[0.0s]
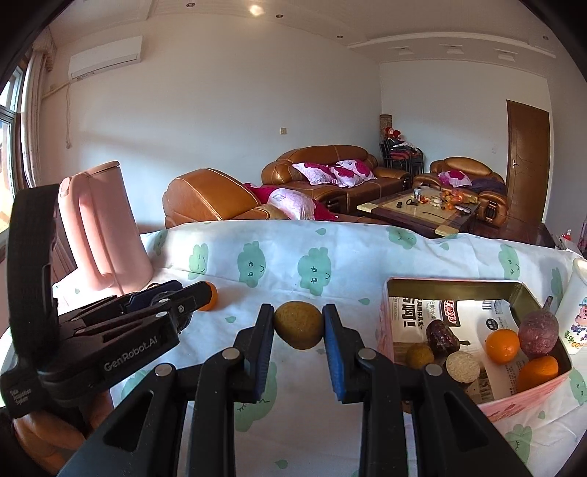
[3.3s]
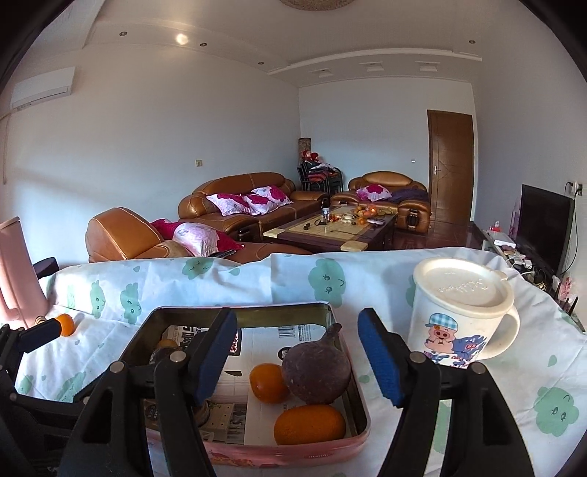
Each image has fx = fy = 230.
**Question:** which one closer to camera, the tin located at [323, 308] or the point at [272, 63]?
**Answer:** Of the two, the tin located at [323, 308] and the point at [272, 63], the one nearest the camera is the tin located at [323, 308].

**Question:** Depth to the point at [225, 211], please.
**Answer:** The distance from the camera to the point at [225, 211] is 2.25 meters.

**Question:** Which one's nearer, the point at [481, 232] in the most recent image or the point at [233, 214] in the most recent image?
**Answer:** Comparing the point at [481, 232] in the most recent image with the point at [233, 214] in the most recent image, the nearer to the camera is the point at [233, 214] in the most recent image.

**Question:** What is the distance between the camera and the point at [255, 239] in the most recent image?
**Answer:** The range from the camera to the point at [255, 239] in the most recent image is 2.25 meters.

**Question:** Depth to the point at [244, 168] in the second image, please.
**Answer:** From the lens, the point at [244, 168] in the second image is about 3.22 meters away.

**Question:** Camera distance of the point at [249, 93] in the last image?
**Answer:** The point at [249, 93] in the last image sits 2.94 meters from the camera.

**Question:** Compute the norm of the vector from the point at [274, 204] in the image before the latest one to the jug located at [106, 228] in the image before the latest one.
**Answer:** The actual distance between the point at [274, 204] in the image before the latest one and the jug located at [106, 228] in the image before the latest one is close to 1.13 meters.

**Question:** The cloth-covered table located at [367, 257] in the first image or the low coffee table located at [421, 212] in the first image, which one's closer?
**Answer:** Weighing the low coffee table located at [421, 212] in the first image against the cloth-covered table located at [367, 257] in the first image for camera distance, the nearer is the cloth-covered table.

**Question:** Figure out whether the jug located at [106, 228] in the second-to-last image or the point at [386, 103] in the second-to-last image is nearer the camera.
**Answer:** Looking at the point at [386, 103] in the second-to-last image and the jug located at [106, 228] in the second-to-last image, the camera sits closer to the jug located at [106, 228] in the second-to-last image.

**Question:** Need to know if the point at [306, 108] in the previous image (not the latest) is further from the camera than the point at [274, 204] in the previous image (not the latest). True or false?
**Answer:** True.

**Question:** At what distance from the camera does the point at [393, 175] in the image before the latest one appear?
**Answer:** The point at [393, 175] in the image before the latest one is at a depth of 3.05 meters.

